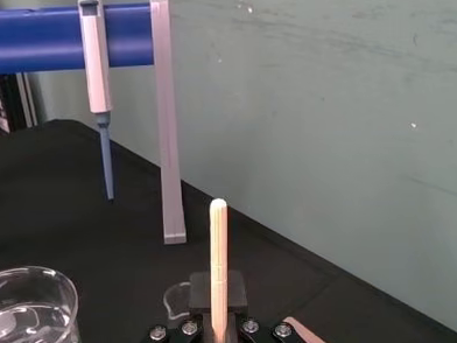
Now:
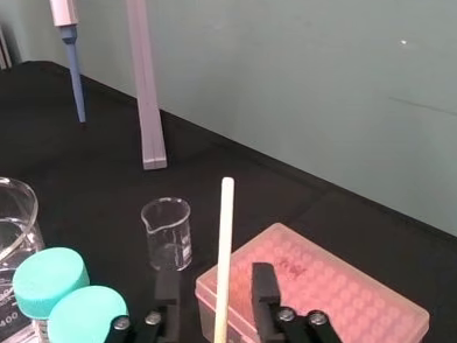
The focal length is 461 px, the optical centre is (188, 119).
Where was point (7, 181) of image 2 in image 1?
[53, 273]
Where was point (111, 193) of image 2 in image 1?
[133, 266]
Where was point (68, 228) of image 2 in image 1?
[92, 301]
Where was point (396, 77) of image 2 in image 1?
[407, 157]
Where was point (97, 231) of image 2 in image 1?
[119, 306]
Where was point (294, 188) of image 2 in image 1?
[305, 272]
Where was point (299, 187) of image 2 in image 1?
[310, 271]
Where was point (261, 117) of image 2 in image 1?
[275, 182]
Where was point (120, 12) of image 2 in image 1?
[143, 71]
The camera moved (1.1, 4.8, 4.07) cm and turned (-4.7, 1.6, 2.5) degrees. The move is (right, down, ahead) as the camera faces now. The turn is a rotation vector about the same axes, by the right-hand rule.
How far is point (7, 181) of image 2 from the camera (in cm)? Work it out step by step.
Match in image 1: (53, 273)
Lens distortion: small
Without the rotation = (53, 273) rotated by (4.7, -1.6, -2.5) degrees = (48, 239)
Disparity in y = 239 − 181 = 58 px
Pixels from centre = 239 − 119 = 120 px
Depth = (focal length × move down − pixels from centre × move ahead) ÷ disparity = (461 × 4.8 − 120 × 4.07) ÷ 58 = (2212.8 − 488.4) ÷ 58 = 1724.4 ÷ 58 = 29.7 cm
